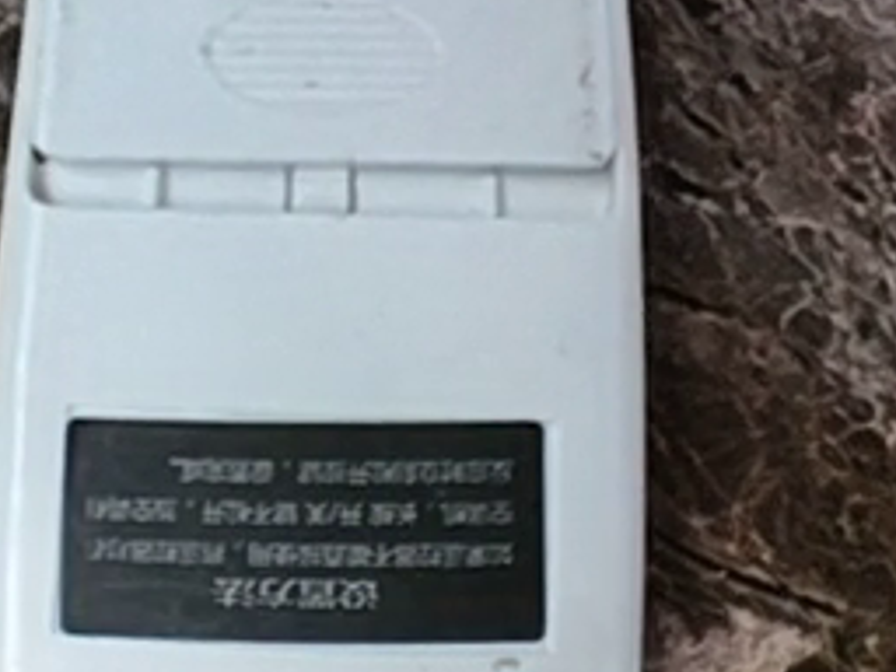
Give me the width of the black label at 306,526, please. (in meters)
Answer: 0.017 m.
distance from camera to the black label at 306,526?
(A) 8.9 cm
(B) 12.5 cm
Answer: A
